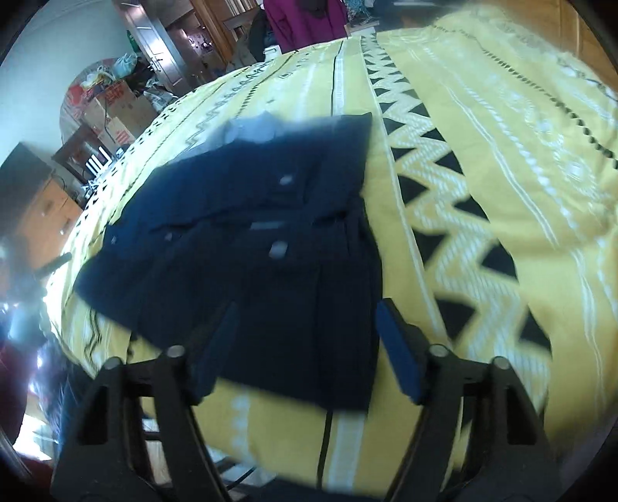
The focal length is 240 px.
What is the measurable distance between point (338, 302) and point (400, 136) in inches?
10.17

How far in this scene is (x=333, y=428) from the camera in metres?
0.14

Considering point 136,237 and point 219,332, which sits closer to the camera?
point 219,332

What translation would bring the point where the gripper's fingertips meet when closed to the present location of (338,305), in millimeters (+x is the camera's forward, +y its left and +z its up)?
(50, -25, -9)

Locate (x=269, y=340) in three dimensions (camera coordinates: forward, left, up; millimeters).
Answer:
(182, 28, -76)

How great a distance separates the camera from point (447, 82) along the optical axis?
34.7cm

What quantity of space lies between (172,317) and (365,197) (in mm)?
244

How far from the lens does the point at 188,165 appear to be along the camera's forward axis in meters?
0.42

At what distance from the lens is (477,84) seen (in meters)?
0.31

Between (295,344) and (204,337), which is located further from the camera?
(295,344)

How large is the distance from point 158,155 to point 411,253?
738mm

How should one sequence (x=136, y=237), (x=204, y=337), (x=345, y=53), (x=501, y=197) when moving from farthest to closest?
(x=345, y=53) > (x=136, y=237) > (x=501, y=197) > (x=204, y=337)

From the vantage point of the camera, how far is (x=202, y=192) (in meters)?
0.33

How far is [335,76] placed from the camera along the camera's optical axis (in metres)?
0.51

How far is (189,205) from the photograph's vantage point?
32.4 cm

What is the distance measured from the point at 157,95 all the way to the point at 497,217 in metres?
2.49

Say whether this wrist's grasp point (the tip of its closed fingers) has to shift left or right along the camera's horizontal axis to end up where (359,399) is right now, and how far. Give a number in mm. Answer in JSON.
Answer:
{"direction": "right", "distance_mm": 38}

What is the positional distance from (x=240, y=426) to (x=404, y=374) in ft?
0.52

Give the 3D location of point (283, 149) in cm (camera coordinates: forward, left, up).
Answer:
(34.1, 3.2, 14.9)

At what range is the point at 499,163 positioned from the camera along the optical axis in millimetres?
214

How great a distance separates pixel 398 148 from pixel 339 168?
0.297 ft

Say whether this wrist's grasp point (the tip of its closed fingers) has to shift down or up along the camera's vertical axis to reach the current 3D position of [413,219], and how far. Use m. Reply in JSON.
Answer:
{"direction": "up", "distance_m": 0.063}

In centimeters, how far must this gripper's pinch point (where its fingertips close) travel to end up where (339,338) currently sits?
5.6

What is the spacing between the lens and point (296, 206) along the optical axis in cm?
25.4

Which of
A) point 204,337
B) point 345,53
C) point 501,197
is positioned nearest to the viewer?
point 204,337

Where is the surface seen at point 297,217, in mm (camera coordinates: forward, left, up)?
(242, 6, 30)

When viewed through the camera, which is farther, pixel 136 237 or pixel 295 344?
pixel 136 237
